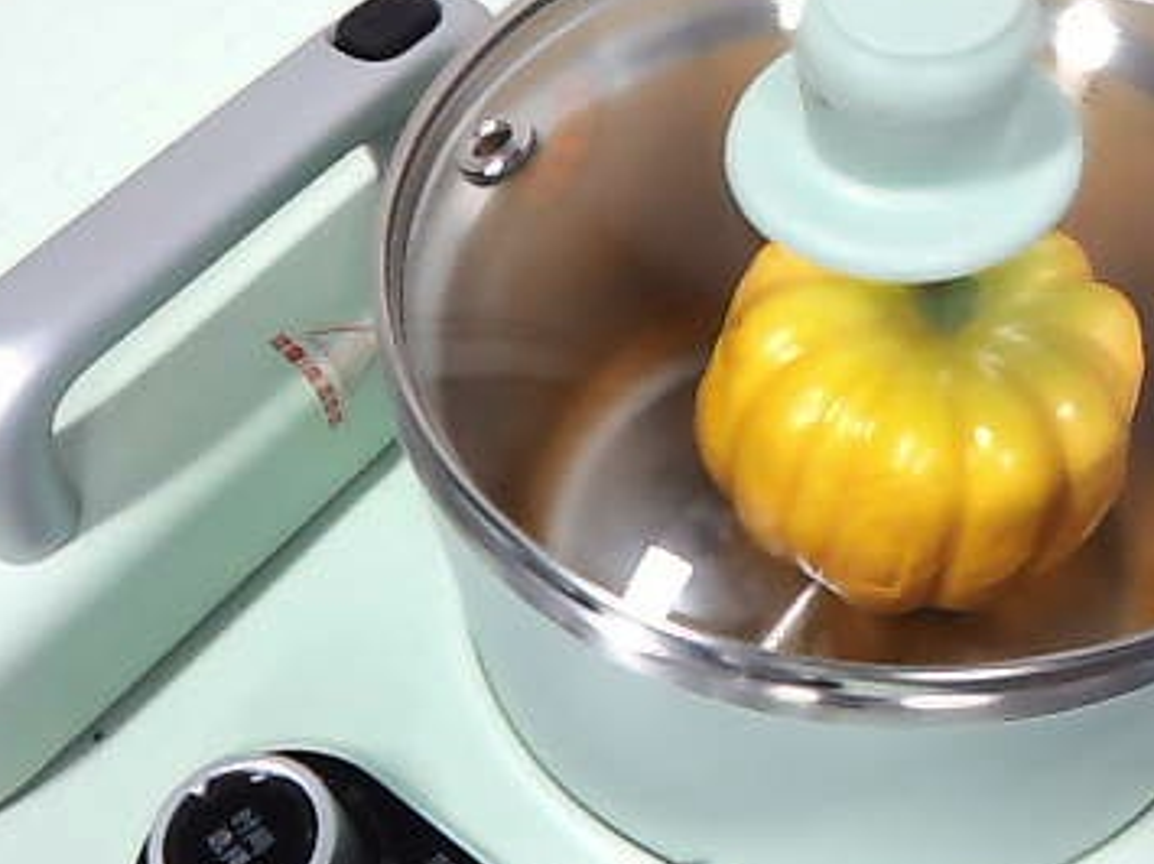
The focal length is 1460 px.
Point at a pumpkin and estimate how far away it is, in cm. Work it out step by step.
Pixel: (918, 446)
Edges: (697, 433), (1129, 418)
Span in the image = √((1129 - 697)² + (433 - 418)²) = 432 px
Actual span ≈ 7.8 cm
Distance = focal length × actual span / span in the image = 1460 × 7.8 / 432 = 26.4 cm
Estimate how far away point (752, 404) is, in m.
0.27
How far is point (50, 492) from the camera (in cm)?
26.2
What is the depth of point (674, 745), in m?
0.22
